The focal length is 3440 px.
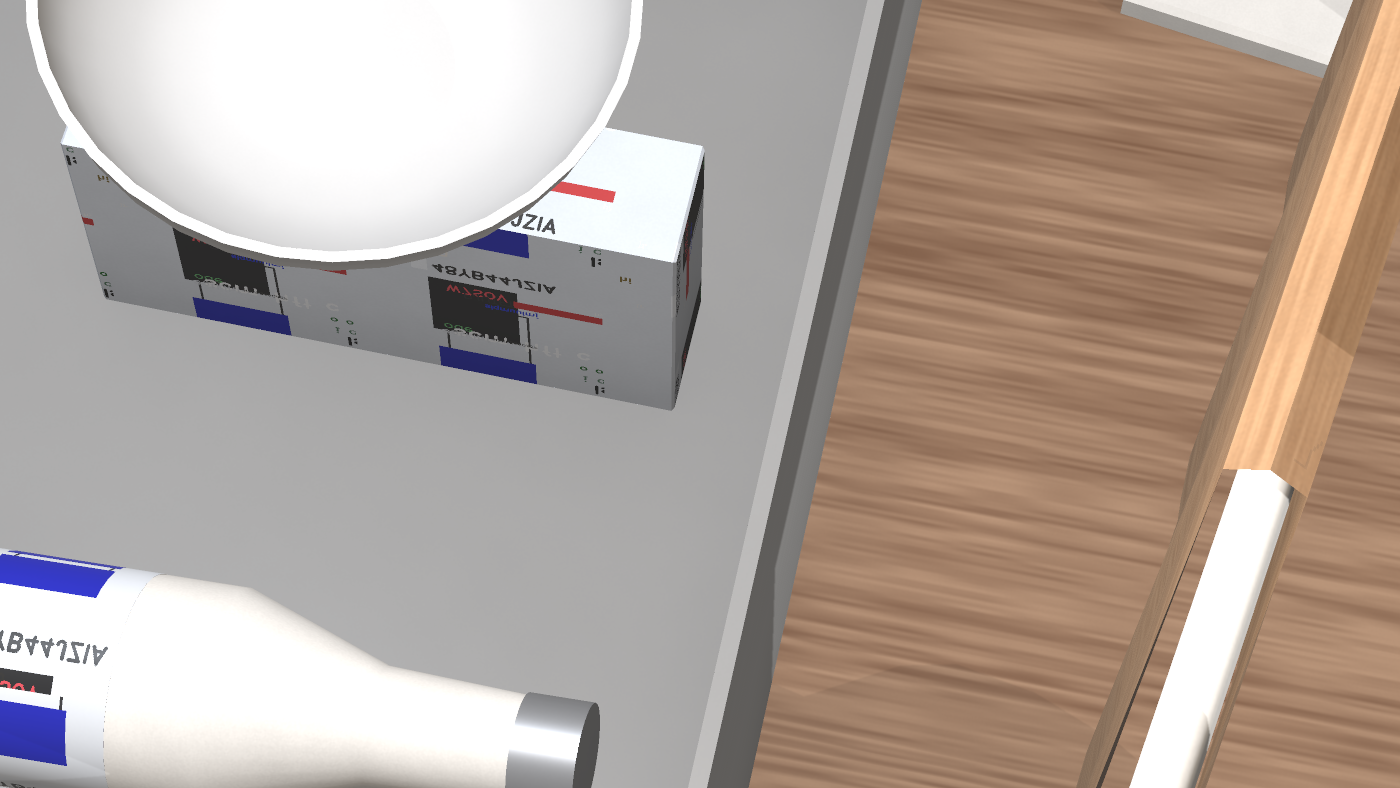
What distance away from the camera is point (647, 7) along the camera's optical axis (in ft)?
3.490

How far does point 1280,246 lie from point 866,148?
24.1 centimetres

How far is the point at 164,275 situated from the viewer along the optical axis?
0.998 metres

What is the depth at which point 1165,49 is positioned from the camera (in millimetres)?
1061

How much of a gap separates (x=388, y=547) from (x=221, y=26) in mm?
157

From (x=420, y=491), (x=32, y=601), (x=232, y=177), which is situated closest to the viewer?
(x=32, y=601)

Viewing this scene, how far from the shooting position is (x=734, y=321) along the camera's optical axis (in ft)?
3.343

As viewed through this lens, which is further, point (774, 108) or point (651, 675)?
point (774, 108)

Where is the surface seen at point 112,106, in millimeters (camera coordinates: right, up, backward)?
(-157, 77, -919)

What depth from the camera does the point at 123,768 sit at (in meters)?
0.856

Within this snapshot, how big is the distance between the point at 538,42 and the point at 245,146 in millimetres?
85

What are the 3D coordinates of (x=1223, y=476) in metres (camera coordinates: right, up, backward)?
(0.152, -0.024, -1.001)

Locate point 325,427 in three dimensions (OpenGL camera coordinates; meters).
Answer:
(-0.109, -0.010, -1.005)

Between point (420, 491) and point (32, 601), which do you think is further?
point (420, 491)

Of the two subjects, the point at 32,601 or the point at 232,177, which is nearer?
the point at 32,601

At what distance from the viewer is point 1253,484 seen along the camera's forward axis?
48.4 cm

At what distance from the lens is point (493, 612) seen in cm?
98.1

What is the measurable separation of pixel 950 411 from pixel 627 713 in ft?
0.437

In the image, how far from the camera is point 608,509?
0.994 meters

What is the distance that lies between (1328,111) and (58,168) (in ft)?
1.619

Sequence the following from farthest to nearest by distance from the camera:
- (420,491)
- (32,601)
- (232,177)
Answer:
(420,491) → (232,177) → (32,601)

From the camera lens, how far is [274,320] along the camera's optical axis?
3.308 feet

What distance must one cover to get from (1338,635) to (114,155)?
369 mm
